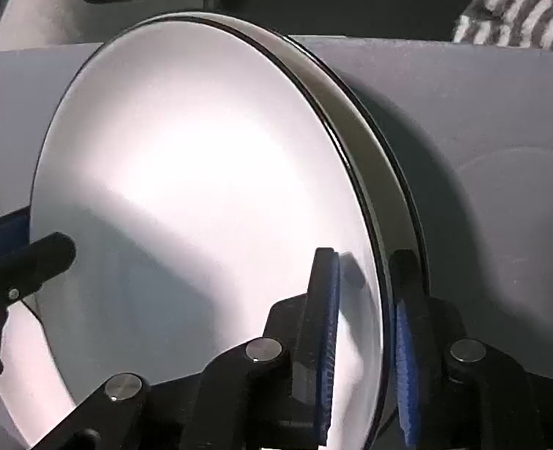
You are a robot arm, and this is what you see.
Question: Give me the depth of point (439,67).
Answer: 5.0 in.

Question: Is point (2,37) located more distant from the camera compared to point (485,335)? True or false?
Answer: True.

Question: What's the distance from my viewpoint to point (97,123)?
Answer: 6.7 in.

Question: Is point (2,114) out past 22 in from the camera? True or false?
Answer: False.

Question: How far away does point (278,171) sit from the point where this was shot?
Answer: 5.7 in.

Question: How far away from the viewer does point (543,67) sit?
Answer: 4.4 in.

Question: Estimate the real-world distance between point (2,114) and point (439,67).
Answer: 11.1 in.

